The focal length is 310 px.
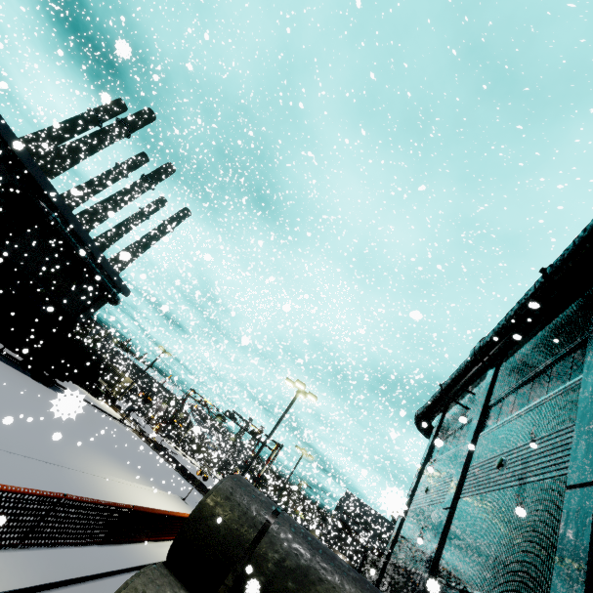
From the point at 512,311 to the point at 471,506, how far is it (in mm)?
7334

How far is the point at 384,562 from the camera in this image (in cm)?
1765

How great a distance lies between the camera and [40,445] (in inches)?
511

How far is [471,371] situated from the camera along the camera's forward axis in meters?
15.2

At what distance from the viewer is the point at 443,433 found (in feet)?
67.2

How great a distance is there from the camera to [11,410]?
14.1 meters

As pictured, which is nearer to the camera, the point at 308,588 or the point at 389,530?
the point at 308,588

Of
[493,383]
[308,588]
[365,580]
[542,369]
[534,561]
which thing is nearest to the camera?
[308,588]

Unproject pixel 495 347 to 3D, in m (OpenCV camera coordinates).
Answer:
(8.38, 2.15, 13.18)

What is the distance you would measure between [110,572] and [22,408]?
11.7m

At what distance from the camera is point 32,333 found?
21959 millimetres

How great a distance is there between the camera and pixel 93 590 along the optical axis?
7218 millimetres

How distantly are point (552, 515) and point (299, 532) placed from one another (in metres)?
6.00

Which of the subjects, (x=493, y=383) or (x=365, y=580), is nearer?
(x=365, y=580)

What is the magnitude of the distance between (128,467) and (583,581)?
23473mm

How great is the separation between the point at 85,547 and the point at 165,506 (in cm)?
1114

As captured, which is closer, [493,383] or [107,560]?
[107,560]

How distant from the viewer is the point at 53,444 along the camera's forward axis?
1419 centimetres

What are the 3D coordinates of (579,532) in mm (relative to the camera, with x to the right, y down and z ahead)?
(5391, 4507, 5948)

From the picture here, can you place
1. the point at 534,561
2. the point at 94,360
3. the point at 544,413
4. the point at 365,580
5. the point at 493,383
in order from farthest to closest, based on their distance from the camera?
the point at 94,360 > the point at 493,383 > the point at 544,413 > the point at 534,561 > the point at 365,580

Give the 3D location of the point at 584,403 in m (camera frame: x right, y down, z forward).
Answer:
(7.12, 2.67, 7.74)

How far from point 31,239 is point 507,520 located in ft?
111

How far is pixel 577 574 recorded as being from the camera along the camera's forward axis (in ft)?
18.2
